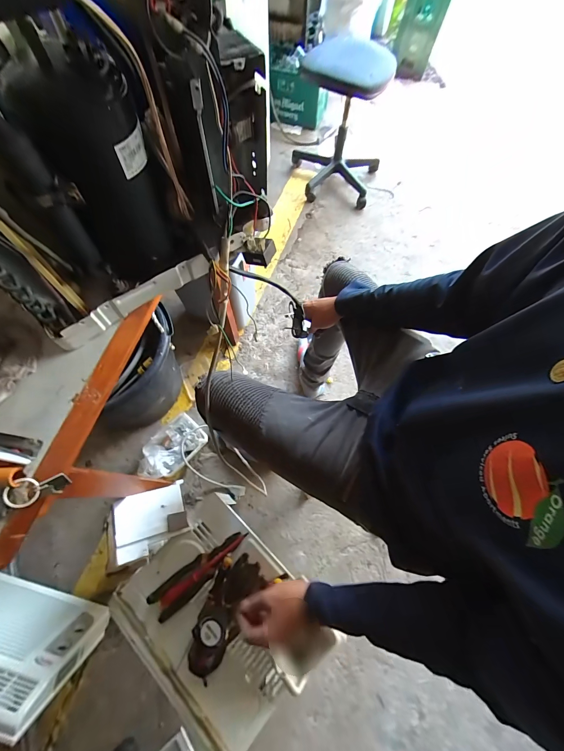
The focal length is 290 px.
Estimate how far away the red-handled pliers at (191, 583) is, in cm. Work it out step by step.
Opposite edges: (160, 610), (246, 534)
Real size across the view: about 26.9 cm
Size in the image = sqrt((246 - 160)^2 + (610 - 534)^2) = 115 px
Depth = focal length * real size / size in the image = 290 * 26.9 / 115 = 67.8 cm
